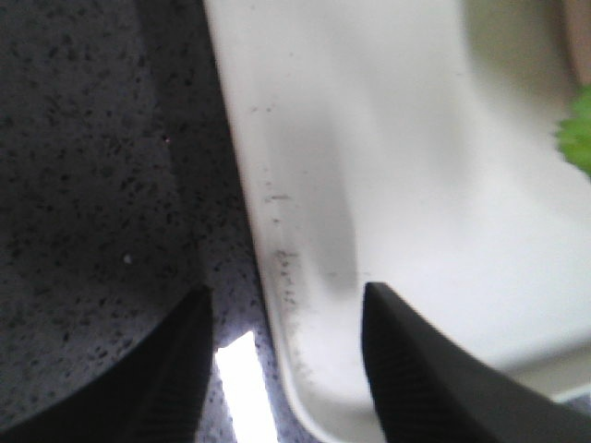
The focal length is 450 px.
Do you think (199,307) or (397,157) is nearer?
(199,307)

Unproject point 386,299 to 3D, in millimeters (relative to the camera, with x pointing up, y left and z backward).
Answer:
(-23, -24, -106)

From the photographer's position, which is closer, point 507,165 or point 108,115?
point 108,115

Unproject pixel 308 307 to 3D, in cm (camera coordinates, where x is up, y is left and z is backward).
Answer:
(-3.0, -0.7, -13.2)

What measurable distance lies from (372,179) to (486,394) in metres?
0.071

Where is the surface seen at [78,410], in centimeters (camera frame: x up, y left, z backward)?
(-2.9, 2.9, -6.5)

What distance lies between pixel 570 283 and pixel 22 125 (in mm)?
166

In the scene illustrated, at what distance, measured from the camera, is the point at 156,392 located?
7.3cm

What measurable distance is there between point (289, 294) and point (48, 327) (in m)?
0.063

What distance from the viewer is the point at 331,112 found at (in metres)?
0.126

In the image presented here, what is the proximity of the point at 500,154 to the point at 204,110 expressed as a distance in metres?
0.088

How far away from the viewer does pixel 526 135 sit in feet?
0.456

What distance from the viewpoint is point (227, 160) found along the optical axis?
0.124 metres

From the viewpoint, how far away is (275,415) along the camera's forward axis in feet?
0.437

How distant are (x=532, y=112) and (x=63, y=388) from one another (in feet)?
0.505

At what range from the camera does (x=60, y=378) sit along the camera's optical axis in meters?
0.121

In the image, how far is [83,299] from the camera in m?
0.120

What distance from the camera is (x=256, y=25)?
11.9 cm

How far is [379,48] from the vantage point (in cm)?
12.6

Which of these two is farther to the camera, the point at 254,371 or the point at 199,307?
the point at 254,371

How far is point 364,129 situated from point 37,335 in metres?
0.102
